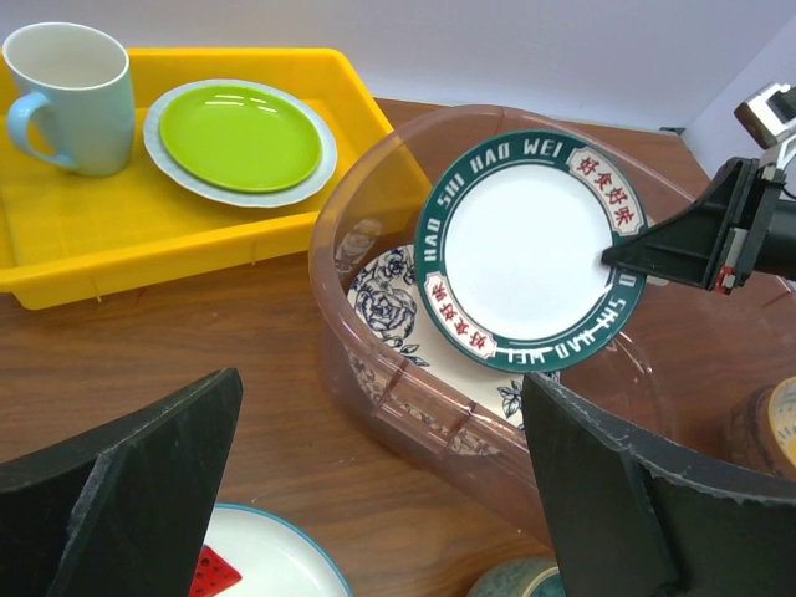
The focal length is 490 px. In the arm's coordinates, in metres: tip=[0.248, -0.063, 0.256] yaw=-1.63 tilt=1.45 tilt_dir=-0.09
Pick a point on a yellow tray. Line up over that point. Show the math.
Yellow tray: at (81, 236)
Going straight down, the gripper lands at: (290, 526)
Gap right in the image ≈ -0.204 m
Gap up in the image ≈ 0.213 m
Image right, in the arm's axes = (cos(yaw), sin(yaw)) = (cos(-1.63), sin(-1.63)) = (-0.059, -0.998)
Image up, in the arm's axes = (-sin(yaw), cos(yaw)) = (0.998, -0.059)
Move = gap right × image right + gap up × image up = -0.204 × (-0.059, -0.998) + 0.213 × (0.998, -0.059) = (0.225, 0.191) m
New position = tip + move = (0.248, -0.063) + (0.225, 0.191) = (0.473, 0.128) m
Distance to move = √(0.225² + 0.191²) = 0.295 m
Lined up already (within 0.02 m)? 0.295 ≥ 0.02, so no
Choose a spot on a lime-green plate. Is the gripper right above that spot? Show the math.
Lime-green plate: at (239, 137)
Going straight down, the gripper lands at: (290, 526)
Gap right in the image ≈ -0.099 m
Gap up in the image ≈ 0.343 m
Image right, in the arm's axes = (cos(yaw), sin(yaw)) = (cos(-1.63), sin(-1.63)) = (-0.059, -0.998)
Image up, in the arm's axes = (-sin(yaw), cos(yaw)) = (0.998, -0.059)
Move = gap right × image right + gap up × image up = -0.099 × (-0.059, -0.998) + 0.343 × (0.998, -0.059) = (0.348, 0.079) m
New position = tip + move = (0.248, -0.063) + (0.348, 0.079) = (0.596, 0.016) m
Distance to move = √(0.348² + 0.079²) = 0.357 m
Lined up (within 0.02 m)? 0.357 ≥ 0.02, so no
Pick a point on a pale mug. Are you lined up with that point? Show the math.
Pale mug: at (70, 69)
Going straight down, the gripper lands at: (290, 526)
Gap right in the image ≈ -0.231 m
Gap up in the image ≈ 0.320 m
Image right, in the arm's axes = (cos(yaw), sin(yaw)) = (cos(-1.63), sin(-1.63)) = (-0.059, -0.998)
Image up, in the arm's axes = (-sin(yaw), cos(yaw)) = (0.998, -0.059)
Move = gap right × image right + gap up × image up = -0.231 × (-0.059, -0.998) + 0.320 × (0.998, -0.059) = (0.333, 0.212) m
New position = tip + move = (0.248, -0.063) + (0.333, 0.212) = (0.581, 0.149) m
Distance to move = √(0.333² + 0.212²) = 0.395 m
Lined up (within 0.02 m)? 0.395 ≥ 0.02, so no
